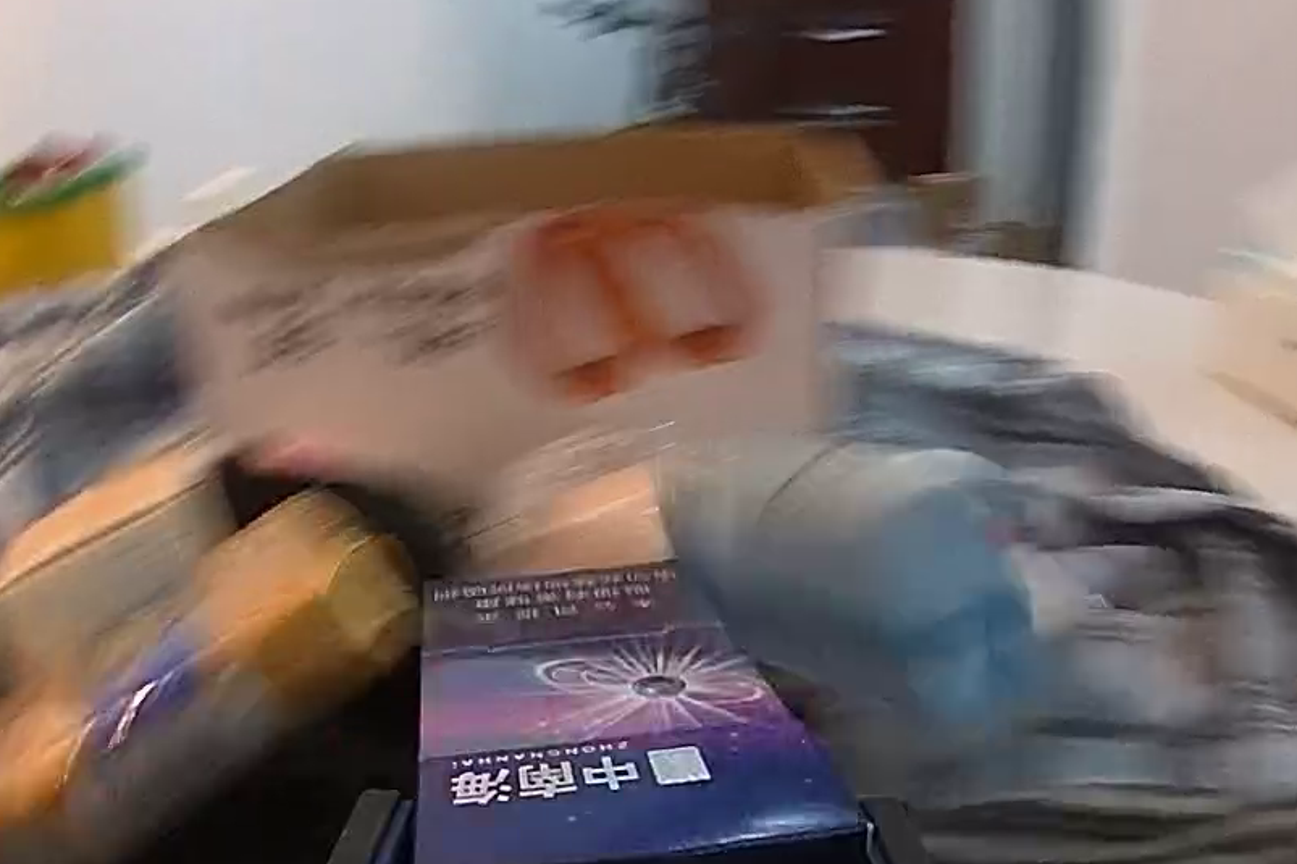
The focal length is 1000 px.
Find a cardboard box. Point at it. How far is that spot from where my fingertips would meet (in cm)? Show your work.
Where the fingertips would meet: at (627, 835), depth ≈ 12.9 cm
Cardboard box: at (627, 821), depth ≈ 10.5 cm
Ahead = object depth - fingertip depth = 10.5 - 12.9 = -2.4 cm
Right of the fingertips ≈ 0.0 cm
Down from the fingertips ≈ -0.8 cm
Total distance = √(ahead² + right² + down²) = √((-2.4)² + 0.0² + (-0.8)²) = 2.5 cm
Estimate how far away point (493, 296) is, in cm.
28.1
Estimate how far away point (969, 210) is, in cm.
324.3
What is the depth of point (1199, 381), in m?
0.427
